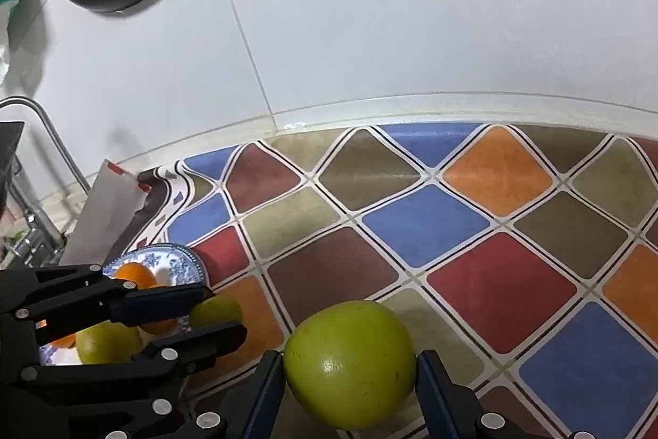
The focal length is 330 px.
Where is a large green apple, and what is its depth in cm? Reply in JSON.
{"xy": [352, 363], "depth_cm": 10.4}
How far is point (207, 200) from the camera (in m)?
0.329
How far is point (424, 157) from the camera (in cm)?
25.1
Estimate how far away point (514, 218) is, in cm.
21.0
